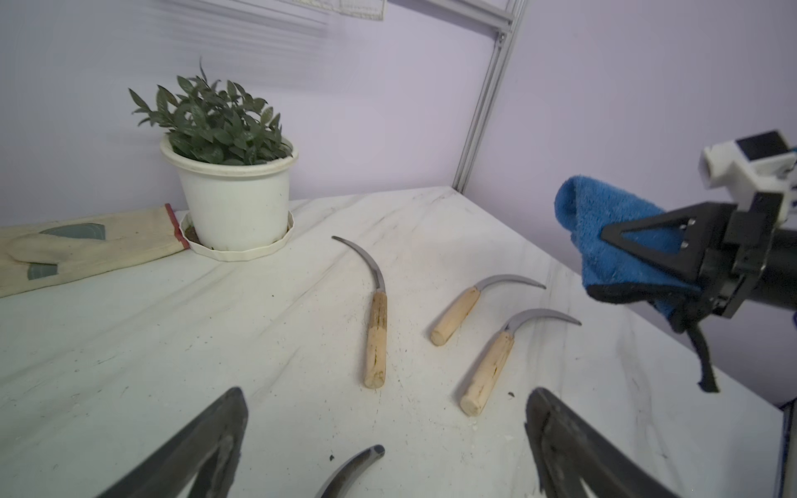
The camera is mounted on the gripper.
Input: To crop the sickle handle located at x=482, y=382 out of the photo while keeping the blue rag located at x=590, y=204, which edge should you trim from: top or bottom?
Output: Bottom.
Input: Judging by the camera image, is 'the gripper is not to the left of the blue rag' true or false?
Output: False.
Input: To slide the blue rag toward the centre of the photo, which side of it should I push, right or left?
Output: Right.
